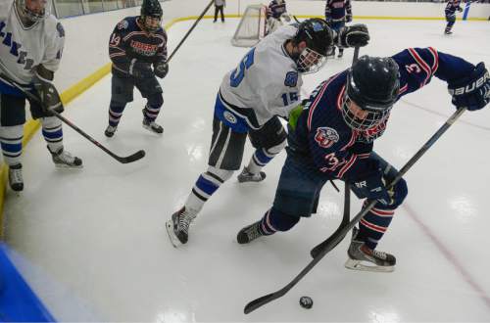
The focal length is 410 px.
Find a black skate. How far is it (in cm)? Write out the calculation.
Pixel: (367, 256)
Edges: (348, 249), (394, 268)
Size in pixels = sqrt((394 - 348)^2 + (268 - 249)^2) = 50 px
Real size ≈ 29.6 cm
Distance from the camera = focal length * real size / size in pixels = 410 * 29.6 / 50 = 242.7 cm
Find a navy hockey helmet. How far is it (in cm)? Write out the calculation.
Pixel: (370, 91)
Edges: (358, 129), (382, 58)
Size in pixels = sqrt((382 - 358)^2 + (129 - 58)^2) = 75 px
Real size ≈ 34.4 cm
Distance from the camera = focal length * real size / size in pixels = 410 * 34.4 / 75 = 188.1 cm
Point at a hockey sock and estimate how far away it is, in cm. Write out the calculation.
Pixel: (374, 226)
Edges: (364, 241), (386, 209)
Size in pixels = sqrt((386 - 364)^2 + (241 - 209)^2) = 39 px
Real size ≈ 22.1 cm
Distance from the camera = focal length * real size / size in pixels = 410 * 22.1 / 39 = 232.3 cm
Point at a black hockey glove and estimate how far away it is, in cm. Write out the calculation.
Pixel: (371, 184)
Edges: (367, 161), (385, 205)
Size in pixels = sqrt((385 - 367)^2 + (205 - 161)^2) = 48 px
Real size ≈ 24.6 cm
Distance from the camera = focal length * real size / size in pixels = 410 * 24.6 / 48 = 210.1 cm
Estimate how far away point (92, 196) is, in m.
3.03
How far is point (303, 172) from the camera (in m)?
2.29
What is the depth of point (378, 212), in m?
2.30
